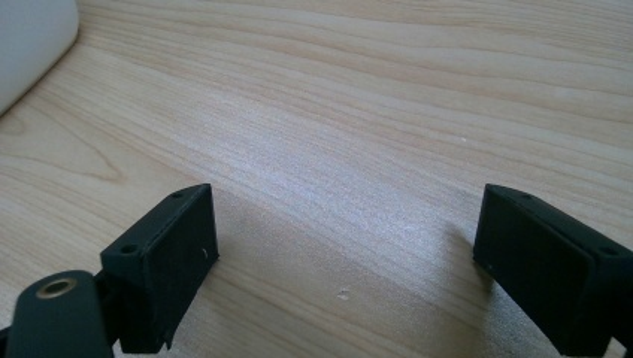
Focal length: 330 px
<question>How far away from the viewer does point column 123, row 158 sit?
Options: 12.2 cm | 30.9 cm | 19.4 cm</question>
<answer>12.2 cm</answer>
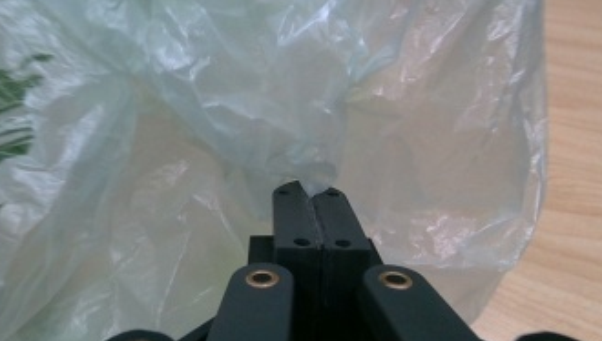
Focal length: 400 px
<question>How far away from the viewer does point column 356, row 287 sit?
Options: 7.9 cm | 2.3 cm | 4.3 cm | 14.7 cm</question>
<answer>7.9 cm</answer>
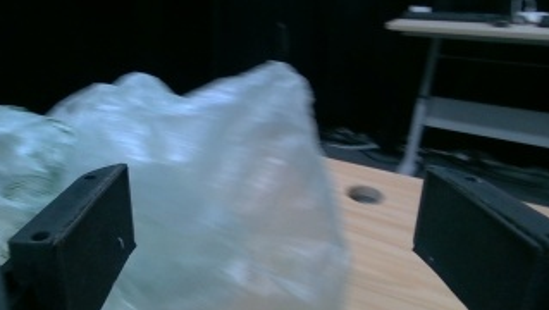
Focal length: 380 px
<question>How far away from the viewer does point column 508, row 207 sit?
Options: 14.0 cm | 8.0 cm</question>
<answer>8.0 cm</answer>
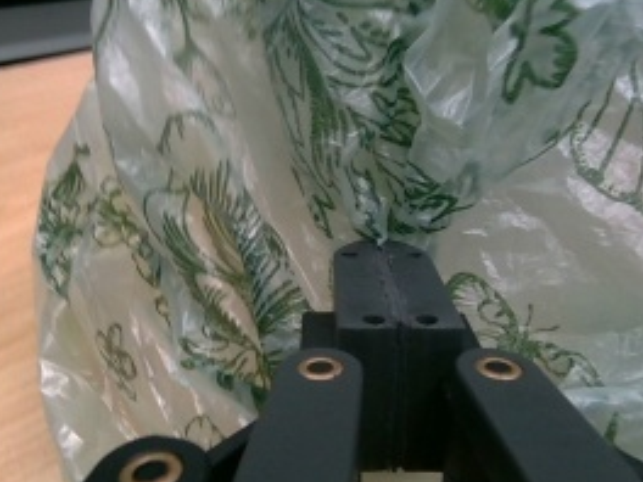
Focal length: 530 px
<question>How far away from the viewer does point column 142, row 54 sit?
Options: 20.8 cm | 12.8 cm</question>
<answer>12.8 cm</answer>
